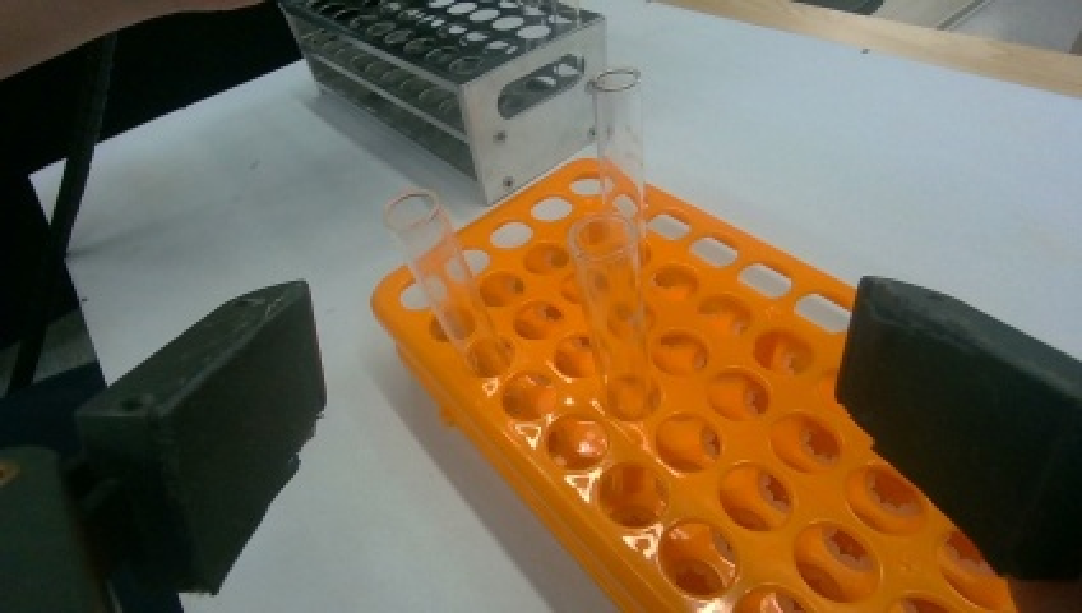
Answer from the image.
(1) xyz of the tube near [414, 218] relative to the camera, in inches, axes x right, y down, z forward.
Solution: -1.2, -0.8, 5.4
